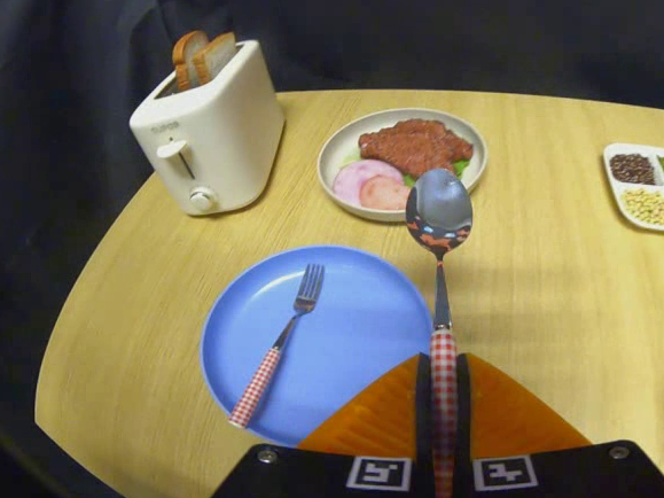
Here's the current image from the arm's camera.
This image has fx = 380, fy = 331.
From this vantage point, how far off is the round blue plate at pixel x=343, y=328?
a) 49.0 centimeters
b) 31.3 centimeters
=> b) 31.3 centimeters
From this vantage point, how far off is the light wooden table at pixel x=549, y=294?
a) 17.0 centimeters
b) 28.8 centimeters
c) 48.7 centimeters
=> b) 28.8 centimeters
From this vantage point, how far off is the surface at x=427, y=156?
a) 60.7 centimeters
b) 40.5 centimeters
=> b) 40.5 centimeters
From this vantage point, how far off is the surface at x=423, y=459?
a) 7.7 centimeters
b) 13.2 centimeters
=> a) 7.7 centimeters
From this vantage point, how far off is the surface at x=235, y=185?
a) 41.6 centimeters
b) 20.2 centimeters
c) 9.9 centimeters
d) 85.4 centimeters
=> a) 41.6 centimeters
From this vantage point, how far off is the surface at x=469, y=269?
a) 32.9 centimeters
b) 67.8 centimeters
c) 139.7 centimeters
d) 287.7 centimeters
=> a) 32.9 centimeters
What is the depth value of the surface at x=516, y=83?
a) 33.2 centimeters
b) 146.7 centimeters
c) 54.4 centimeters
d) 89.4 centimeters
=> c) 54.4 centimeters
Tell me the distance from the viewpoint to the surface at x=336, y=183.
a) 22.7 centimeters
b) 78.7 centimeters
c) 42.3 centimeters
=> c) 42.3 centimeters
